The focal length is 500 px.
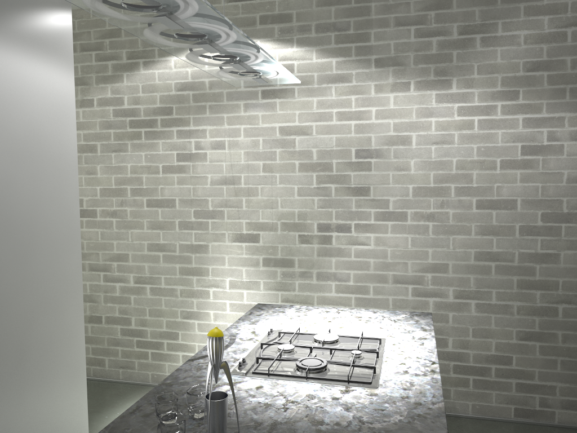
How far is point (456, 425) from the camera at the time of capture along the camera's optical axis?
332cm

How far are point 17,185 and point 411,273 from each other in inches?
96.7

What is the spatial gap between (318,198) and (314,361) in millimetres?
1959

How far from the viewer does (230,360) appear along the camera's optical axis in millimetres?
1838

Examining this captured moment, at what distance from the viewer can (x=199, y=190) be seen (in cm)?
379

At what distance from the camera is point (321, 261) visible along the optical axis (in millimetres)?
3606

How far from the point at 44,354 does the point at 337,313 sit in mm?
1496

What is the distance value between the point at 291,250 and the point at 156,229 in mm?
1090

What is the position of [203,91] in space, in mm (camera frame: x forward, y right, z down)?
(3727, -637, -935)

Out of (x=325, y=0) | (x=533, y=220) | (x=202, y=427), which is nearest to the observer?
(x=202, y=427)

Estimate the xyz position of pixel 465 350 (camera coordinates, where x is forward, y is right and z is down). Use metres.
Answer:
(3.41, 1.21, 0.92)

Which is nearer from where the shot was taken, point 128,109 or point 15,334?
point 15,334

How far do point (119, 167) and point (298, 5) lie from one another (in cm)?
183

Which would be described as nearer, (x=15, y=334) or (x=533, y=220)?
(x=15, y=334)

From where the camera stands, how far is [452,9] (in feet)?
10.7

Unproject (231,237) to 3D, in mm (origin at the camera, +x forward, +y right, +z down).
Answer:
(3761, -430, 159)

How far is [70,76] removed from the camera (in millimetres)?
2701

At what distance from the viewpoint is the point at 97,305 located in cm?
409

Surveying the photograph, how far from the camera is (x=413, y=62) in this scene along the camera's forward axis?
3.35m

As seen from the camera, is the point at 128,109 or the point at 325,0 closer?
the point at 325,0

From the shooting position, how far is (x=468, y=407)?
11.3 feet

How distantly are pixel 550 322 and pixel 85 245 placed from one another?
11.5 feet

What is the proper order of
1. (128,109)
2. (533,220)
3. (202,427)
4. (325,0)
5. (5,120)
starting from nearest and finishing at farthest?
(202,427) < (5,120) < (533,220) < (325,0) < (128,109)
